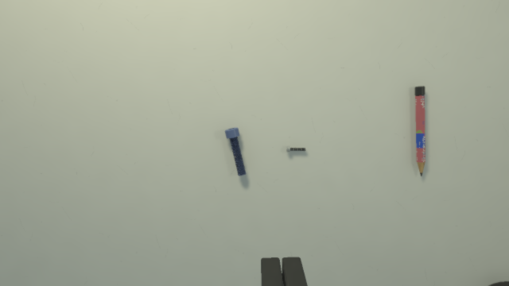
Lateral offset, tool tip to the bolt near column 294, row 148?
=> It's 3.5 cm right.
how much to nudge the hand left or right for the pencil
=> 17.3 cm right, roughly.
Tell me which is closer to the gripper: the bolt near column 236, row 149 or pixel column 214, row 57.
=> The bolt near column 236, row 149 is nearer.
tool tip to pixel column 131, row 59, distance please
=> 30.8 cm away.
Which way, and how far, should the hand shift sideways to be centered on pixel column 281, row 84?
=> Should be 2.1 cm right.
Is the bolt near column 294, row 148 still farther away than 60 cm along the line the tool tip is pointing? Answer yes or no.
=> No.
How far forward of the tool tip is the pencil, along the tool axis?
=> Something like 23.5 cm.
